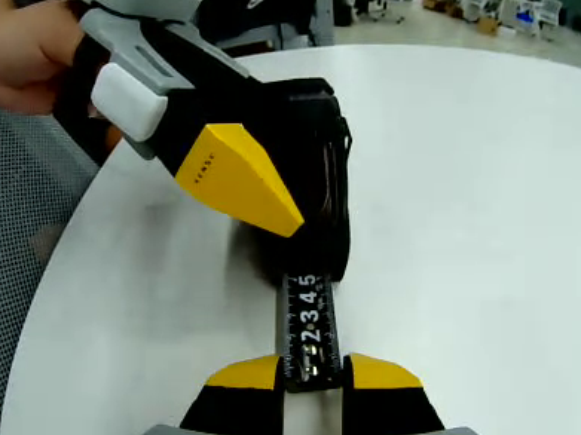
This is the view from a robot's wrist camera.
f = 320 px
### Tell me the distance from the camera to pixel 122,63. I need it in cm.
9.7 centimetres.

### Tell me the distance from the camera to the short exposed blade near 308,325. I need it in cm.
12.6 centimetres.

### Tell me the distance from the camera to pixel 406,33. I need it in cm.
265.8 centimetres.

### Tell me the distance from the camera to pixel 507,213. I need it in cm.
17.7 centimetres.

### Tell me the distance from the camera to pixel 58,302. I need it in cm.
16.4 centimetres.

